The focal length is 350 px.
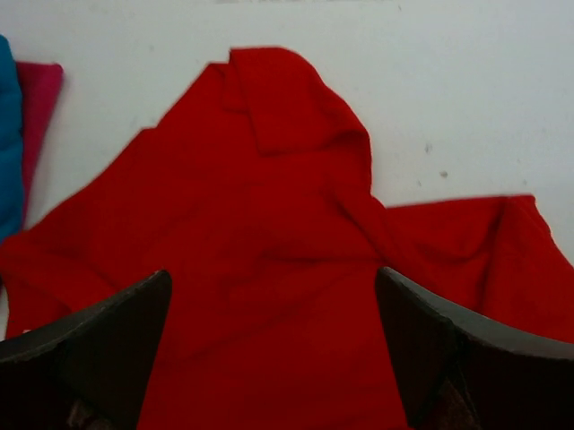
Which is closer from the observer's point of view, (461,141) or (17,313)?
(17,313)

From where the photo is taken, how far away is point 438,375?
9.0 cm

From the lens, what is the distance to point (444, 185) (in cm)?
29.4

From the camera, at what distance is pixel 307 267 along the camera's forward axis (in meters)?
0.27

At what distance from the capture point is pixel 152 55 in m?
0.32

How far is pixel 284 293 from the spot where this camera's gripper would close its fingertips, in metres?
0.12

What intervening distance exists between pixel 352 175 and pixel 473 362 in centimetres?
21.5

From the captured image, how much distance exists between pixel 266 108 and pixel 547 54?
27.9 centimetres

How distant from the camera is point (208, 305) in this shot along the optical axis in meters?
0.26

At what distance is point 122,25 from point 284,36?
15.3cm

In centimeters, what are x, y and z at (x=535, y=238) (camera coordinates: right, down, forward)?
(18.0, 1.5, 25.6)

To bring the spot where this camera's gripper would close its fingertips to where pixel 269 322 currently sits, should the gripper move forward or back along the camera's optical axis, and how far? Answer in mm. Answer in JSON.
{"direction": "forward", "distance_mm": 108}

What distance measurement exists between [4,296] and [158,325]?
0.20 m

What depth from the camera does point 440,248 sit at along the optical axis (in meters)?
0.26

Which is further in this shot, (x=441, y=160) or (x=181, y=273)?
(x=441, y=160)

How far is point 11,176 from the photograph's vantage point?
9.87 inches

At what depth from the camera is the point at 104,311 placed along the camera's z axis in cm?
9.9

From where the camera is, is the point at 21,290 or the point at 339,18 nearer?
the point at 21,290

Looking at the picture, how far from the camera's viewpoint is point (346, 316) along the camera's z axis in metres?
0.26

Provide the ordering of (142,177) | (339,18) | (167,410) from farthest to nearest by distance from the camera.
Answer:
(339,18)
(142,177)
(167,410)

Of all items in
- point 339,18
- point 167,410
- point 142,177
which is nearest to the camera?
point 167,410

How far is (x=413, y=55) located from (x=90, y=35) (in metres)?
0.30

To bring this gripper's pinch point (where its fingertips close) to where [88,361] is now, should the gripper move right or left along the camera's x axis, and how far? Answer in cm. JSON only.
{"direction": "left", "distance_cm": 4.3}

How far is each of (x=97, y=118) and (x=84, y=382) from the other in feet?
0.90

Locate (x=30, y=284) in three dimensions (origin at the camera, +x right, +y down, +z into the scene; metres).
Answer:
(-0.187, 0.047, 0.246)

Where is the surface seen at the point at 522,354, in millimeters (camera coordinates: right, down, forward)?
(42, 25, 63)

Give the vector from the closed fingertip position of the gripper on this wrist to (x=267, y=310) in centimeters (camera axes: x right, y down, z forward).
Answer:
(-1.0, 4.4, 11.0)
